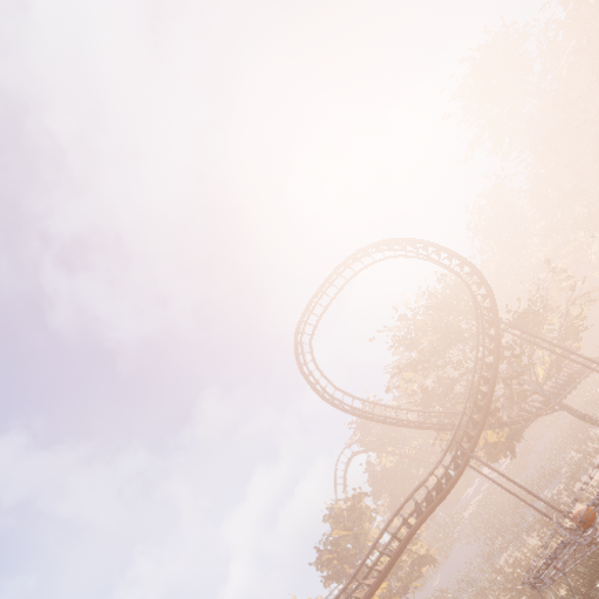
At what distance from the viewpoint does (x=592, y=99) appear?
2418 inches

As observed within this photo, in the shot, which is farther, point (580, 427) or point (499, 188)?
point (499, 188)

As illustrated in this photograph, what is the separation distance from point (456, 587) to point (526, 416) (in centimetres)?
2864

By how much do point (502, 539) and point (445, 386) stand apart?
20.0 meters

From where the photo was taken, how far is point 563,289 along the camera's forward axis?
37.4 meters

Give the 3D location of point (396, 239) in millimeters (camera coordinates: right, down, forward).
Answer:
(6413, -3767, 31213)

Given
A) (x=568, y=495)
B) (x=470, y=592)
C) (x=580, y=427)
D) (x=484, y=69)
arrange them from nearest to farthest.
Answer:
(x=568, y=495) → (x=470, y=592) → (x=580, y=427) → (x=484, y=69)

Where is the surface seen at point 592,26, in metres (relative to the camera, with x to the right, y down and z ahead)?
(34.76, -31.92, 60.56)

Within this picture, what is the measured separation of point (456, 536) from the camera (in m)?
65.8

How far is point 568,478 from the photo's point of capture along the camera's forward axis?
4110 cm

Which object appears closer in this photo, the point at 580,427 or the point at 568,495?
the point at 568,495

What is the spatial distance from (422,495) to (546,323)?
42.8 m

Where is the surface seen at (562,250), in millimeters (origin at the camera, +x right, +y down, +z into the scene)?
(31838, -5350, 57750)

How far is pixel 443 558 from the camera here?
2500 inches

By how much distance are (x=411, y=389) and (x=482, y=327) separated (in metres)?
10.0

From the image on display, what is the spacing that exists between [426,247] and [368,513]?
87.5 ft

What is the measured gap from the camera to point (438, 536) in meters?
73.2

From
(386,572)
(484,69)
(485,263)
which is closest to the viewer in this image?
(386,572)

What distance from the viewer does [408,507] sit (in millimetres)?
69100

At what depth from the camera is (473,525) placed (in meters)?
60.1

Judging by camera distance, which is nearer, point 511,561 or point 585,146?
point 511,561

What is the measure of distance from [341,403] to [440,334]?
11.0 m

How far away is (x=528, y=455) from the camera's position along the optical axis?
72.5m
